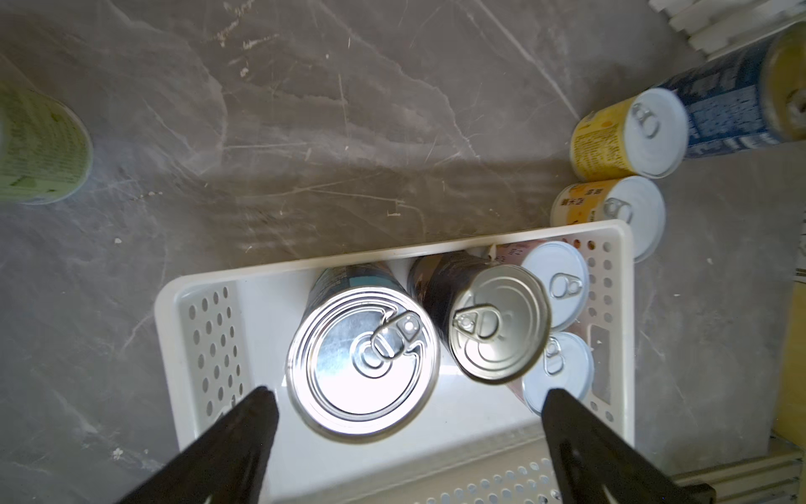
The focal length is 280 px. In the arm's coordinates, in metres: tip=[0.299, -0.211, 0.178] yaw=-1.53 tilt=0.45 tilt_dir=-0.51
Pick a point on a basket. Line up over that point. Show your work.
Basket: at (468, 452)
Spot straight below the gripper: (376, 329)
Gap right in the image: about 0.115 m
Gap up in the image: about -0.182 m
Image right, in the arm's axes = (cos(yaw), sin(yaw)) = (cos(-1.53), sin(-1.53)) = (0.041, -0.999)
Image up, in the arm's axes = (-sin(yaw), cos(yaw)) = (0.999, 0.041)
Move = gap right * image right + gap up * image up = 0.115 * (0.041, -0.999) + (-0.182) * (0.999, 0.041) = (-0.177, -0.122) m
Target = tip + move = (0.299, -0.211) + (-0.177, -0.122) = (0.122, -0.333) m
Length of the move = sqrt((-0.177)^2 + (-0.122)^2) = 0.215 m
Lined up before moving (within 0.02 m)? 0.215 >= 0.02, so no
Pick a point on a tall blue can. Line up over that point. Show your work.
Tall blue can: at (731, 114)
Spot straight below the gripper: (376, 329)
Gap right in the image: about 0.312 m
Gap up in the image: about 0.139 m
Image right, in the arm's axes = (cos(yaw), sin(yaw)) = (cos(-1.53), sin(-1.53)) = (0.041, -0.999)
Image up, in the arm's axes = (-sin(yaw), cos(yaw)) = (0.999, 0.041)
Move = gap right * image right + gap up * image up = 0.312 * (0.041, -0.999) + 0.139 * (0.999, 0.041) = (0.152, -0.306) m
Target = tip + move = (0.299, -0.211) + (0.152, -0.306) = (0.451, -0.517) m
Length of the move = sqrt(0.152^2 + (-0.306)^2) = 0.342 m
Lined up before moving (within 0.02 m)? 0.342 >= 0.02, so no
